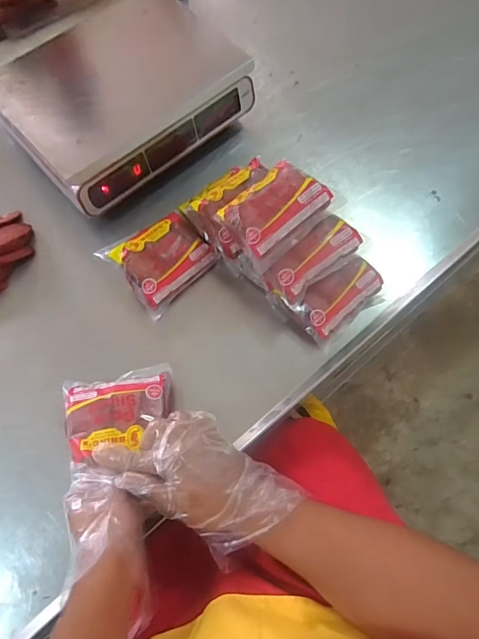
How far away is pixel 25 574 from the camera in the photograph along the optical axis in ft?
1.573

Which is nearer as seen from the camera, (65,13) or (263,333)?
(263,333)

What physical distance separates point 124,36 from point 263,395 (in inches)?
25.29

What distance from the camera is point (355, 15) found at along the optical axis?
92.6cm

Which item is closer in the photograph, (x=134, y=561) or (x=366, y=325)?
(x=134, y=561)

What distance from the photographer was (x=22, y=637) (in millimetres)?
452

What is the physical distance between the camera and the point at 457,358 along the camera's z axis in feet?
4.712

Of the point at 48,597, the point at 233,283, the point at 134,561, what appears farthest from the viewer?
the point at 233,283

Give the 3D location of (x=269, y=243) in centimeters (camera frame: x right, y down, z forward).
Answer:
(3.7, -9.7, 56.0)

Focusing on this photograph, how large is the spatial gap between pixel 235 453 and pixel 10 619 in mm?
320

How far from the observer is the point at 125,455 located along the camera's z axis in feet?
1.529

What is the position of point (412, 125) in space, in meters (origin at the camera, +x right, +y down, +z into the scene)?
(0.297, -0.332, 0.772)

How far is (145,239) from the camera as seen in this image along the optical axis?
617 mm

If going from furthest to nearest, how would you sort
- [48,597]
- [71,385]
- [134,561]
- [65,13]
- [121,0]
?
1. [65,13]
2. [121,0]
3. [71,385]
4. [48,597]
5. [134,561]

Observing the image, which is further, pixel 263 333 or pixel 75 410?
pixel 263 333

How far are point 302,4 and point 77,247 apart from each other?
2.219 feet

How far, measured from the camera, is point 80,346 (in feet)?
1.982

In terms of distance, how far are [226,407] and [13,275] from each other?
39.1cm

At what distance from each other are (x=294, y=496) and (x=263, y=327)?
0.837 feet

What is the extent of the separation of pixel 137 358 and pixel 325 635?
0.390 meters

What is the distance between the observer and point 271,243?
22.11 inches

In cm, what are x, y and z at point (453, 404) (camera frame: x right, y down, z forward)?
(67.9, 27.2, 138.6)

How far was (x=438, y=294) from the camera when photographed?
1.445 meters
